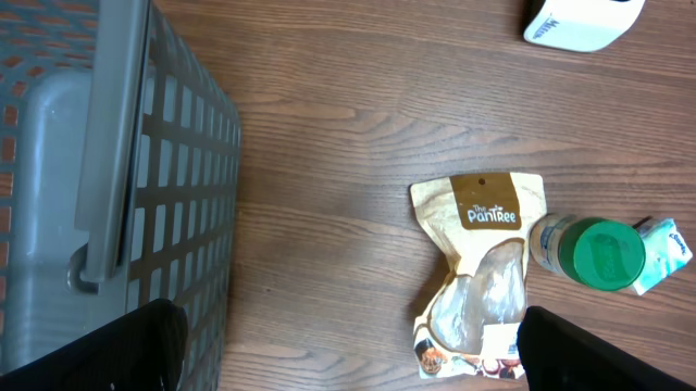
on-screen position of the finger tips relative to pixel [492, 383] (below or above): above
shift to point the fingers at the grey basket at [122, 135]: left by 3.3 inches and up by 1.4 inches
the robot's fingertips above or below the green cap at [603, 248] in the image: below
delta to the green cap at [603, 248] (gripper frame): right by 9.2 inches, down by 4.4 inches and forward by 7.8 inches
